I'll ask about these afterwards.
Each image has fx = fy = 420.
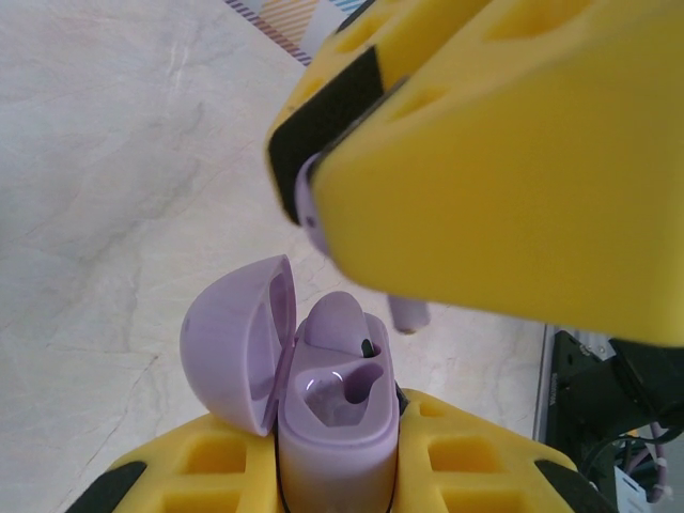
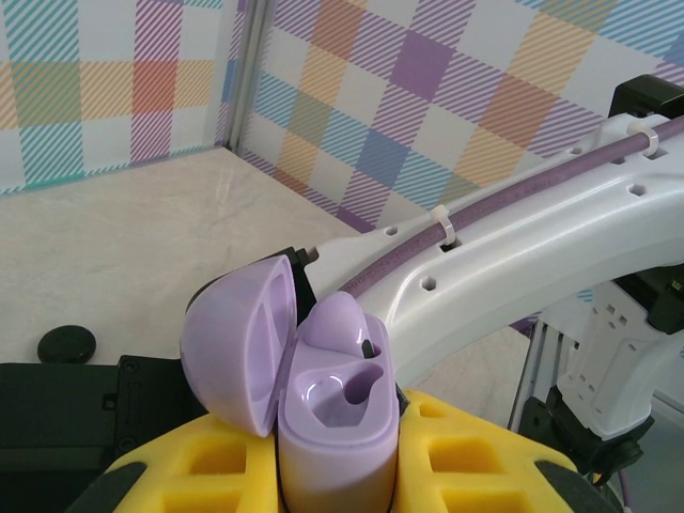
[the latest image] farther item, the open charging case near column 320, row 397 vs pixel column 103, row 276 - pixel column 103, row 276
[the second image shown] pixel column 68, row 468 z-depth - 15.8 centimetres
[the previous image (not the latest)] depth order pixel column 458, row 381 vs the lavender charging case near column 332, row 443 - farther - pixel column 458, row 381
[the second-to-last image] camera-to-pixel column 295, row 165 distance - 6.0 centimetres
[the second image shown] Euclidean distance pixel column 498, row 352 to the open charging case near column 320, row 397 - 64.0 centimetres
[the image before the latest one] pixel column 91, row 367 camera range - 24.0 centimetres
